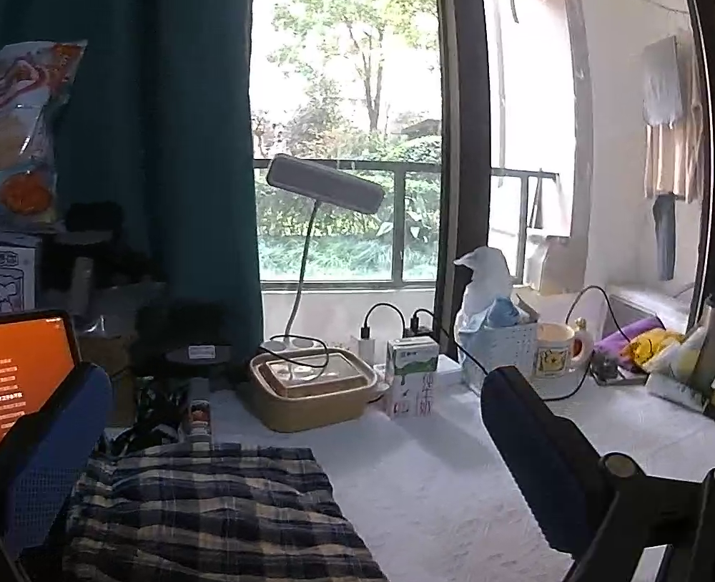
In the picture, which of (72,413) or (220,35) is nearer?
(72,413)

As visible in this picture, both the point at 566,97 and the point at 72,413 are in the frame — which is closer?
the point at 72,413

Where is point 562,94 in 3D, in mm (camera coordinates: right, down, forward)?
(1207, -1061, 2130)

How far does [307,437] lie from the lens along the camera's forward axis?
53.2cm

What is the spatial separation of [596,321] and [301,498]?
2.527 m

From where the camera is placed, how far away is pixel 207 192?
0.528 metres

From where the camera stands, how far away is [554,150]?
2275mm

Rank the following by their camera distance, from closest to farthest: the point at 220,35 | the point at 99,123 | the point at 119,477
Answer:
the point at 119,477 < the point at 220,35 < the point at 99,123

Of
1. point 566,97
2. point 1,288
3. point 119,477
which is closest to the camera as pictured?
point 119,477

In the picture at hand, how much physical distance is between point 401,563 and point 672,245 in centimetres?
212.7

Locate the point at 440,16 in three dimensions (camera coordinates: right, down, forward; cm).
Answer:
(16.7, -48.3, 66.8)

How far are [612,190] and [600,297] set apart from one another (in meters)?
0.633

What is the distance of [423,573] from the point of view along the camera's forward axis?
321 mm

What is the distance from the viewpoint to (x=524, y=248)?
245.0 centimetres

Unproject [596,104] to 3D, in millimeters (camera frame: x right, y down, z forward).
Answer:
(1408, -1000, 2077)

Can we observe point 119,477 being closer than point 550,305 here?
Yes

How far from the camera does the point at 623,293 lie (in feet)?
7.309

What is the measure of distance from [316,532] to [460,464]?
0.725 feet

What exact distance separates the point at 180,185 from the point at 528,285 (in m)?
2.286

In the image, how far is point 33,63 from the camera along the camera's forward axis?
438mm

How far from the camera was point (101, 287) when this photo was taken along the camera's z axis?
0.505m

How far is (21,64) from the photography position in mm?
427

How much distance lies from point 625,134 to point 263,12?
1911mm
